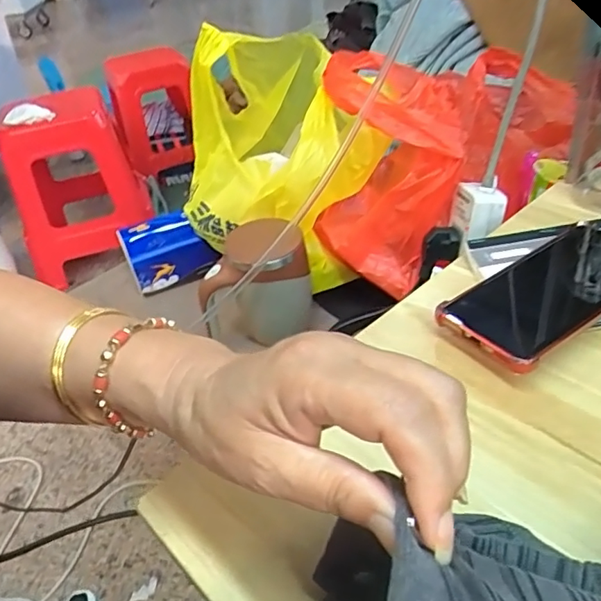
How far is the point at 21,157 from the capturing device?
1.51 meters

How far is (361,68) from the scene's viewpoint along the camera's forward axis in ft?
2.01

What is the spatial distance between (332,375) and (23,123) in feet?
5.21

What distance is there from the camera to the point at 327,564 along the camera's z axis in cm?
23.5

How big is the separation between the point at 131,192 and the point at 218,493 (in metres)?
1.50

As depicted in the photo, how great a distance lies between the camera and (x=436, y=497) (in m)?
0.17

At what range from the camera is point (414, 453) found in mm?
168

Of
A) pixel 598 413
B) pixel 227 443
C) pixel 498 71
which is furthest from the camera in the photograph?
pixel 498 71

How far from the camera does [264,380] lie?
196 mm

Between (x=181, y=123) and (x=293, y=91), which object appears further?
(x=181, y=123)

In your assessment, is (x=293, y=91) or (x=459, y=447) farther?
(x=293, y=91)

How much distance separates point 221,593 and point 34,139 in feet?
5.05

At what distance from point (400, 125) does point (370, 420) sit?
43.4 centimetres

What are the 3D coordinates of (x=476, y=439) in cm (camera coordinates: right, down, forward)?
(10.4, 8.2, 32.5)

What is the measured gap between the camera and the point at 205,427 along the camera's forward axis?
215 mm

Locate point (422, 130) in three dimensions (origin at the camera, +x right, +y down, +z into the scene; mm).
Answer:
(119, -167, 539)

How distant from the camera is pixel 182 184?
2.18 metres

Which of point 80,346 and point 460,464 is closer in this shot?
point 460,464

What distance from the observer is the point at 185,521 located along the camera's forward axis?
0.997 feet

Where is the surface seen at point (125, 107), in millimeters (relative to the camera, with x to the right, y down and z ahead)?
(-606, -666, 1904)

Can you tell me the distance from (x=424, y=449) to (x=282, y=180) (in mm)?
474

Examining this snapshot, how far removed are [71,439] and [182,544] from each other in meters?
1.07

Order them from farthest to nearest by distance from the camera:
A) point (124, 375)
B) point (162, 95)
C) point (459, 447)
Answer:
point (162, 95) → point (124, 375) → point (459, 447)
